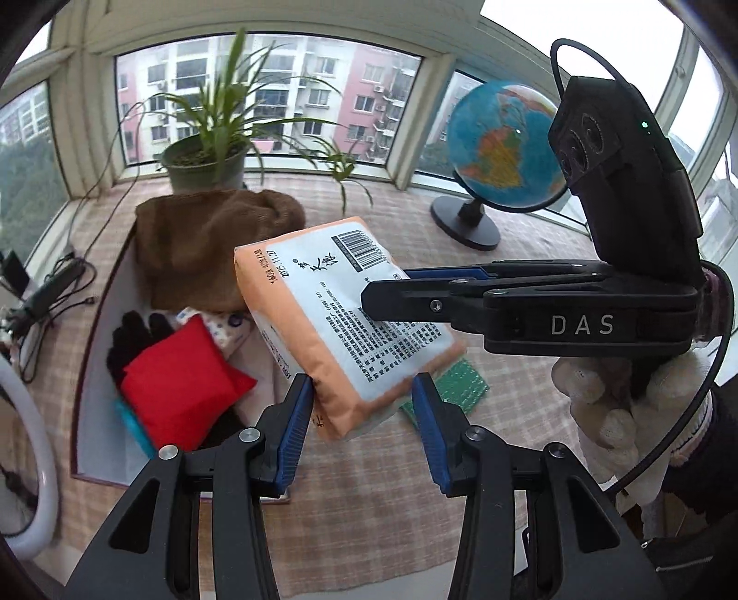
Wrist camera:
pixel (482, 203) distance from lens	532mm.
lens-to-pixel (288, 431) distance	81mm.
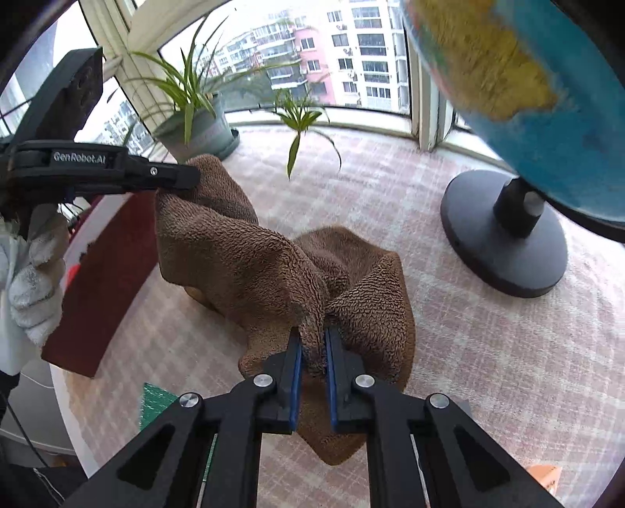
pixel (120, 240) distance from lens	238mm.
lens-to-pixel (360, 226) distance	249mm.
